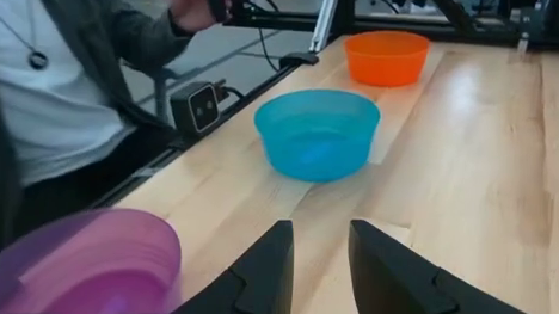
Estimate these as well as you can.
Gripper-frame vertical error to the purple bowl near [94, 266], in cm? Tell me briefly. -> Shift 10.4 centimetres down.
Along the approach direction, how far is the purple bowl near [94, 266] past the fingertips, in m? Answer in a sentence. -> For the fingertips to be even with the purple bowl near [94, 266], the arm must advance 0.133 metres.
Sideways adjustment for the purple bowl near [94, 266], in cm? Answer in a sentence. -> The arm's lateral step to align the jaws with the purple bowl near [94, 266] is 14.7 centimetres to the left.
